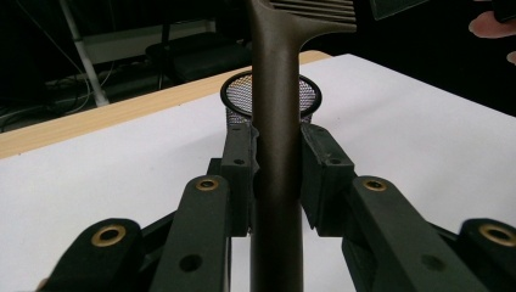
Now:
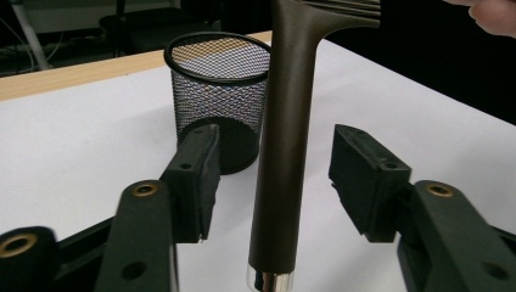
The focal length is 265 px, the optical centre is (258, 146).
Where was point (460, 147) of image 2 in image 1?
[513, 165]
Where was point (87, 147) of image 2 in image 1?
[153, 173]
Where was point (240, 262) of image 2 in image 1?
hidden
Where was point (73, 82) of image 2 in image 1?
[134, 113]
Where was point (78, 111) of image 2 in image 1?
[143, 140]
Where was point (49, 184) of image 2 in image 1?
[126, 206]
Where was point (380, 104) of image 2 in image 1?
[421, 121]
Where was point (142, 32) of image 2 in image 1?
[184, 57]
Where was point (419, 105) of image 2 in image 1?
[463, 120]
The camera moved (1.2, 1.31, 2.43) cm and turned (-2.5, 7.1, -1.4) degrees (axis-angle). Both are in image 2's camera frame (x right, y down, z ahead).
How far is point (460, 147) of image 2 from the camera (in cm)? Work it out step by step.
Same point in image 1: (513, 165)
Lens distortion: small
With the camera's turn undone = (513, 165) rotated by (2.5, -7.1, 1.4) degrees = (455, 157)
Disparity in y = 157 - 147 = 10 px
Pixels from centre = 157 - 146 = 11 px
Depth = (focal length · move down - pixels from centre · move ahead) / disparity = (265 · 1.31 - 11 · 2.43) / 10 = (347.15 - 26.73) / 10 = 320.42 / 10 = 32.0 cm
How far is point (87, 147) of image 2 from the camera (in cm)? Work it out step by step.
Same point in image 1: (153, 173)
Lens distortion: small
With the camera's turn undone = (153, 173) rotated by (2.5, -7.1, 1.4) degrees = (113, 159)
Disparity in x = 113 - 87 = 26 px
Pixels from centre = 113 - 258 = -145 px
Depth = (focal length · move right - pixels from centre · move ahead) / disparity = (265 · 1.2 - (-145) · 2.43) / 26 = (318 - (-352.35)) / 26 = 670.35 / 26 = 25.8 cm
